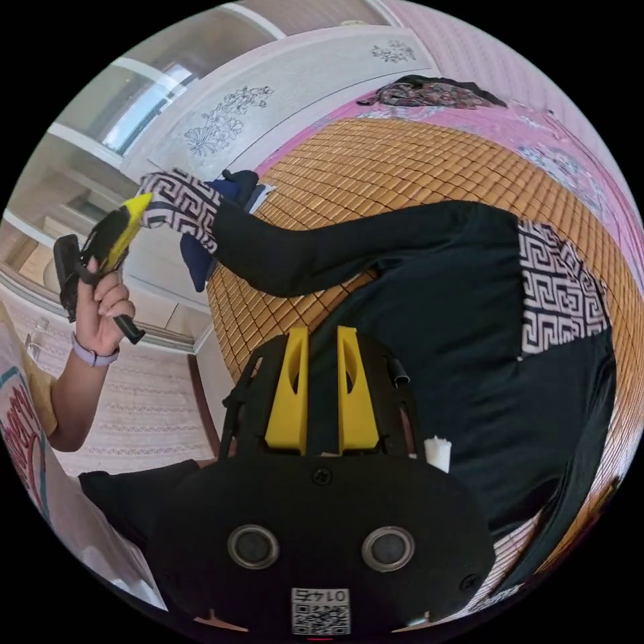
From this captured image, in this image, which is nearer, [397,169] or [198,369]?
[397,169]

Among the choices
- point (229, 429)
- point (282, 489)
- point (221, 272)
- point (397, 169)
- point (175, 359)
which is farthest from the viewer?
point (175, 359)

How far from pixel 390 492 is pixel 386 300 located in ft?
0.770

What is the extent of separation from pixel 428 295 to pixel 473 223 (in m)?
0.146

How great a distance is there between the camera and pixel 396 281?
245 millimetres

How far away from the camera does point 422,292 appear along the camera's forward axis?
0.748 feet

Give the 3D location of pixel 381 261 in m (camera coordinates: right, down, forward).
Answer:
(0.082, -0.094, 0.248)

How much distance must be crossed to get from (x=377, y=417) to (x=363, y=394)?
12 millimetres

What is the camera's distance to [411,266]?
23.8 cm

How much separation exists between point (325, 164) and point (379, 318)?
1.707ft

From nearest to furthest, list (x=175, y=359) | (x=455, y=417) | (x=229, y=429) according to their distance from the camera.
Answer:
1. (x=229, y=429)
2. (x=455, y=417)
3. (x=175, y=359)

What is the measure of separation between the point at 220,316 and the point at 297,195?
0.388 meters

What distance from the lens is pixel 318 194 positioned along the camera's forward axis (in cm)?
39.8

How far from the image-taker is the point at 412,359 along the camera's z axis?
219 millimetres

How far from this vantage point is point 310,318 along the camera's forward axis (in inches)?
12.25

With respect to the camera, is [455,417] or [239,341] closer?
[455,417]

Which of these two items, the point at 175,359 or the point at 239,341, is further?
the point at 175,359

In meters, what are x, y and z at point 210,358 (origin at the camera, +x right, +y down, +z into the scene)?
(-0.981, 0.258, 1.448)

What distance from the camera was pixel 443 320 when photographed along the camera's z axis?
21.0 cm

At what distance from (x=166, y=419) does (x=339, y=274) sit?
1468 mm

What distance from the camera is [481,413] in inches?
6.45

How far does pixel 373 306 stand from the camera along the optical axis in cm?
25.4

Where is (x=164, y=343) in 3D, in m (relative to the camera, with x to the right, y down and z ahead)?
(-1.417, 0.128, 1.323)
